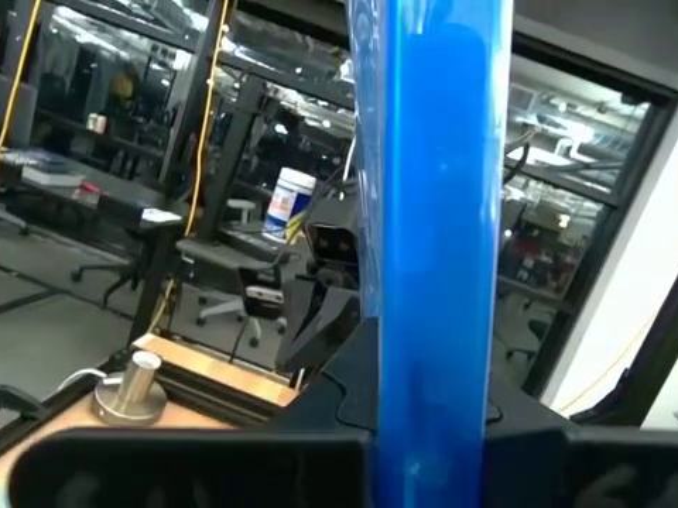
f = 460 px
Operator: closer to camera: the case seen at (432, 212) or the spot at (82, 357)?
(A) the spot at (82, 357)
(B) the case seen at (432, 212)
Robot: (B) the case seen at (432, 212)
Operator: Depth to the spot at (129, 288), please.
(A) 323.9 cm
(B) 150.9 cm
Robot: (A) 323.9 cm
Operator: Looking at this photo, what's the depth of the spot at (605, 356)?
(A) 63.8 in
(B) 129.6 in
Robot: (B) 129.6 in
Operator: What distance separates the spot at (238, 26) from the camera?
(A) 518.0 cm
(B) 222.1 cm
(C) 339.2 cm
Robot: (C) 339.2 cm
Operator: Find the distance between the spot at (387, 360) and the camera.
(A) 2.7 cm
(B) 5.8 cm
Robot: (B) 5.8 cm
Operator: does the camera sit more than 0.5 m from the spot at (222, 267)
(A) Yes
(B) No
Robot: (A) Yes
